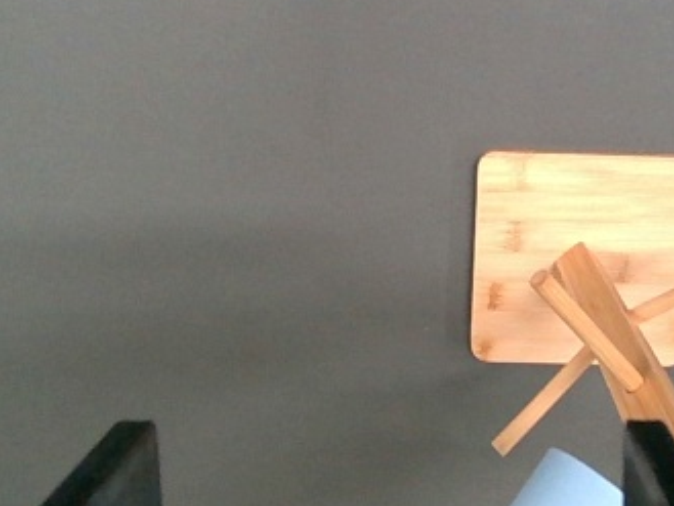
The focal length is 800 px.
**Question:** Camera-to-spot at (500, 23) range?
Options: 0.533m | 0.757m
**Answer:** 0.533m

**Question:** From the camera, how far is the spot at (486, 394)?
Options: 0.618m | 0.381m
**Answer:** 0.618m

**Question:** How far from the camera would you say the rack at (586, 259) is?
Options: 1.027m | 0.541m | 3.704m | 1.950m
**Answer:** 0.541m

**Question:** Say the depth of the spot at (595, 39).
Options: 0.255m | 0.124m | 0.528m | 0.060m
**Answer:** 0.528m

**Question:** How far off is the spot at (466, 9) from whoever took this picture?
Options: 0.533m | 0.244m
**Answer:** 0.533m

